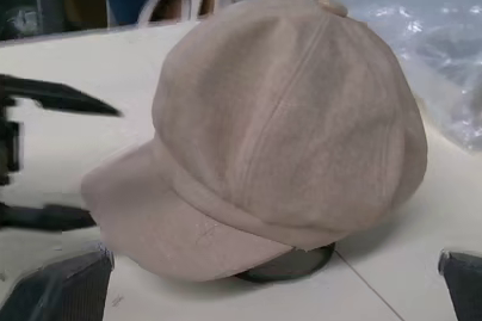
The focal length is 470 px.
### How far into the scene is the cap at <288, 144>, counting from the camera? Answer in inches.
11.4

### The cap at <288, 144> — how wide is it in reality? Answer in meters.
0.159

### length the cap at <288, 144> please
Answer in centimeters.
24.9

